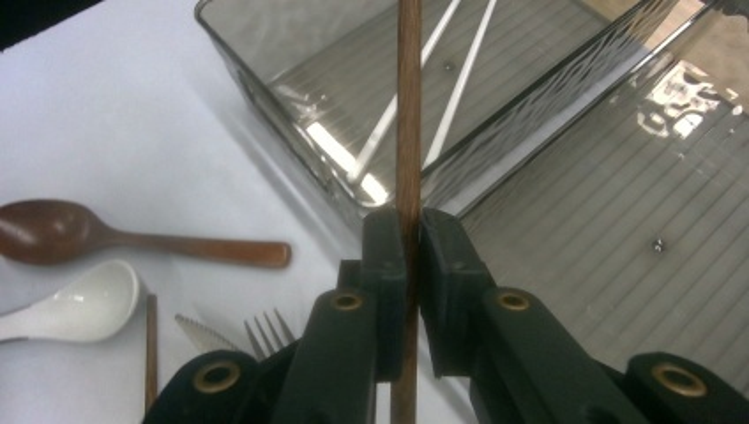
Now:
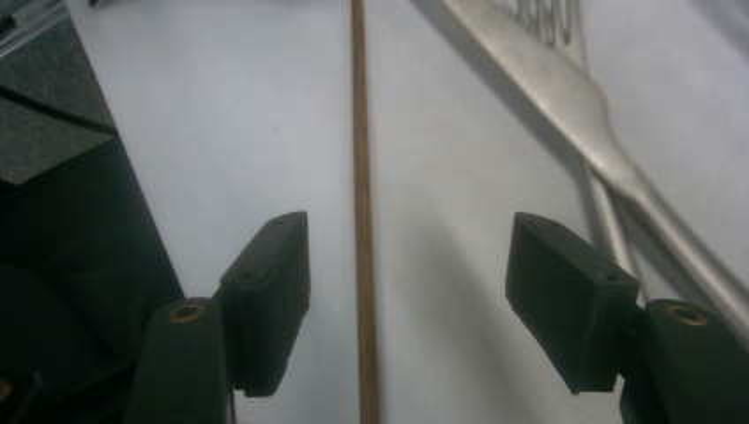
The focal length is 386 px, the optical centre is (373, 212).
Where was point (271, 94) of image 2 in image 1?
out of view
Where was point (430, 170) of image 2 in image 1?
out of view
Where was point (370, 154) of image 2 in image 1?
out of view
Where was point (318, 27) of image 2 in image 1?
[120, 370]
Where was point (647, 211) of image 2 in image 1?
out of view
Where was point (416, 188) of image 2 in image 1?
out of view
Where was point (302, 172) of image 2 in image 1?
out of view
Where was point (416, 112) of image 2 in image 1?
out of view
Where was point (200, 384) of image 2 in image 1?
on the gripper
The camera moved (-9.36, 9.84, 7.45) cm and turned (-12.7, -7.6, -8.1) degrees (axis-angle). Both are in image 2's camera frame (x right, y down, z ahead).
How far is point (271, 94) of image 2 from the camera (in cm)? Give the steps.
In image 1: out of view, so can't triangulate
Depth by eye ≈ 16.2 cm
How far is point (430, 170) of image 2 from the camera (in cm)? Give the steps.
In image 1: out of view, so can't triangulate
Depth by eye ≈ 14.8 cm
